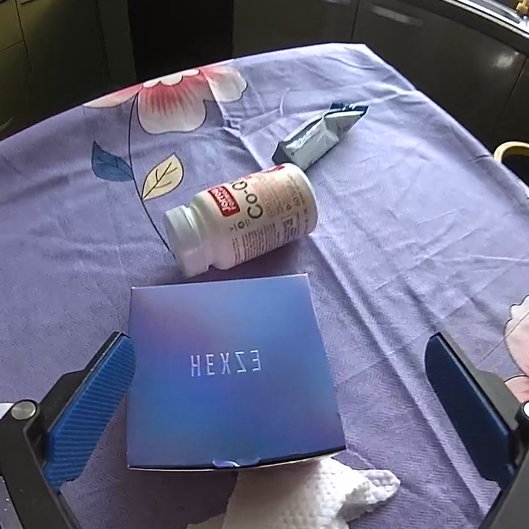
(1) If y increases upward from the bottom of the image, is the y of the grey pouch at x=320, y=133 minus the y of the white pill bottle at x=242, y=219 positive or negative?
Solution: positive
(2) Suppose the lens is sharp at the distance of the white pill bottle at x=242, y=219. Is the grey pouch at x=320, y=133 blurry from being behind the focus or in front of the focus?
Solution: behind the focus
